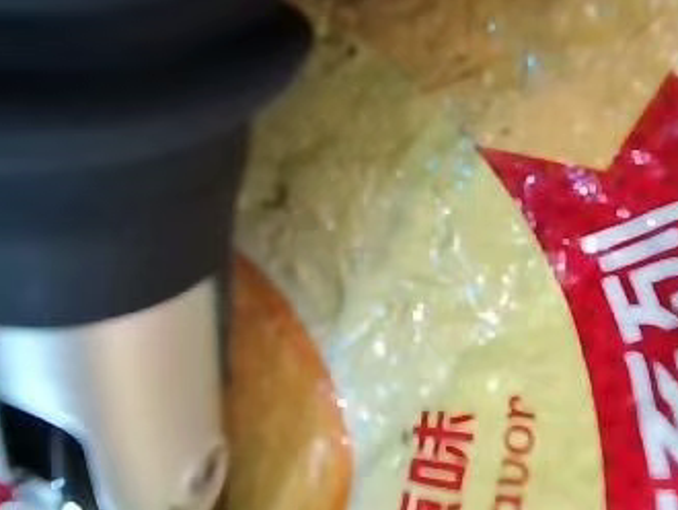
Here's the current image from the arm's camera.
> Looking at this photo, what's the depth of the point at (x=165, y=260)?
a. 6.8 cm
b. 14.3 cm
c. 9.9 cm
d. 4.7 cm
a
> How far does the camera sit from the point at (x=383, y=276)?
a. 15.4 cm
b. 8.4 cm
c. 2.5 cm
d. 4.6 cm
b
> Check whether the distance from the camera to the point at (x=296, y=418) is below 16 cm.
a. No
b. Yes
b
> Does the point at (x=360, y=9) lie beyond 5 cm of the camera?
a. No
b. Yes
b
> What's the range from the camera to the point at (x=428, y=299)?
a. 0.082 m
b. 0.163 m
a
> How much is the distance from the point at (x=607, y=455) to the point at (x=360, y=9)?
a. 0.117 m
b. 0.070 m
b
